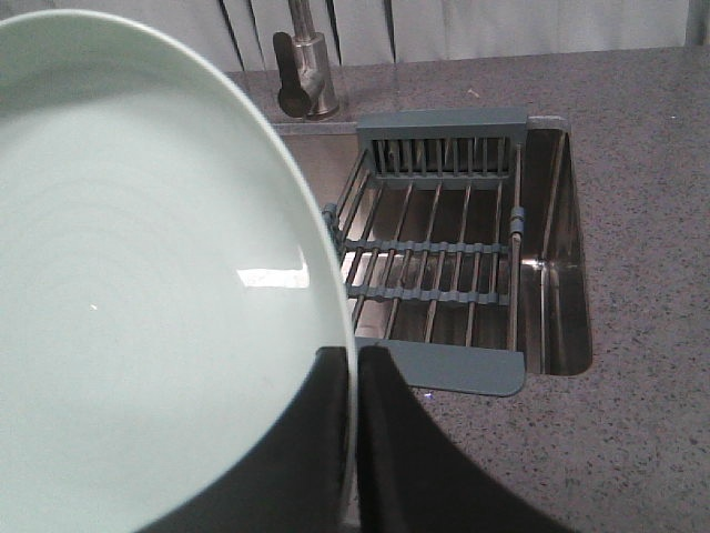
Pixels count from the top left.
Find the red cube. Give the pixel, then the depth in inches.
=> No red cube in this image
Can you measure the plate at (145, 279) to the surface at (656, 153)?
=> ~19.7 in
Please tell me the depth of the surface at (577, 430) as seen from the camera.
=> ~12.4 in
